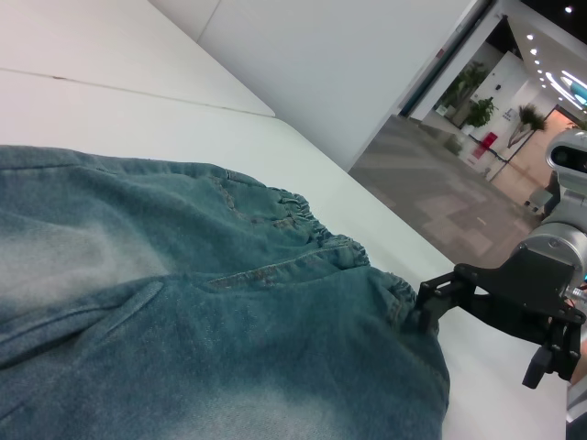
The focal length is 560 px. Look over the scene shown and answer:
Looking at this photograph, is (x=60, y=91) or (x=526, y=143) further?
(x=526, y=143)

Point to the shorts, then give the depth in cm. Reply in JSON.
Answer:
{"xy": [230, 321], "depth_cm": 35.5}

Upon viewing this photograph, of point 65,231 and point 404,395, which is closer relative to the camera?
point 65,231

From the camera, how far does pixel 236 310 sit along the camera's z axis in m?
0.365

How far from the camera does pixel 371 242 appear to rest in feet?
2.342

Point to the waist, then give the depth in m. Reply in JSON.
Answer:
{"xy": [322, 238], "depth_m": 0.558}

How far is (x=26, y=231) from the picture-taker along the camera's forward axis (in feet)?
1.107

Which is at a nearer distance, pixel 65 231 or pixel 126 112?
pixel 65 231

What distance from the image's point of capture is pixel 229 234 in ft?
1.510

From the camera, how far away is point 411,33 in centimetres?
91.8

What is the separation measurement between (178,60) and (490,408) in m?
0.666

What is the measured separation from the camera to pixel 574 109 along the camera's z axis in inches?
199.34

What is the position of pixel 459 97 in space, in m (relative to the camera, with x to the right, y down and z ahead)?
(1.678, -1.224, 5.478)

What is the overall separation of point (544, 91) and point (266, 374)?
5564 millimetres

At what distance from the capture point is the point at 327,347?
0.408 meters

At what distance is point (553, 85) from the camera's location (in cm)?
509.9

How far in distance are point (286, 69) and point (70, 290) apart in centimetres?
78.0

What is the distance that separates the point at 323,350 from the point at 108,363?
0.567 feet

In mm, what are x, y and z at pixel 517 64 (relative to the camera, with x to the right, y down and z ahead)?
(2142, -1478, 5253)
